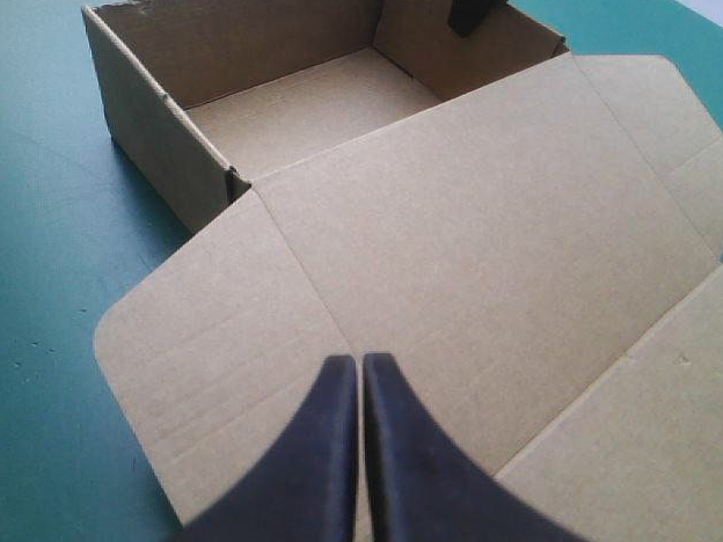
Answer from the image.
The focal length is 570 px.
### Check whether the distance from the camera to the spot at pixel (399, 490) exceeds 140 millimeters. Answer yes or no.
No

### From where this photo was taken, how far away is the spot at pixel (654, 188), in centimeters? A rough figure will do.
It's roughly 37 centimeters from the lens.

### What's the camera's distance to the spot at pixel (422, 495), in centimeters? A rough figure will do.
The spot at pixel (422, 495) sits about 7 centimeters away.

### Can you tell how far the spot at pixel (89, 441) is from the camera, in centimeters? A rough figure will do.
The depth is 29 centimeters.

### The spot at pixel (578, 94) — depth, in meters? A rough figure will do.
It's roughly 0.39 meters from the lens.

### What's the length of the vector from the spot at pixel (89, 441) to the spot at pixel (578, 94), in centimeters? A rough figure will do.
They're about 36 centimeters apart.

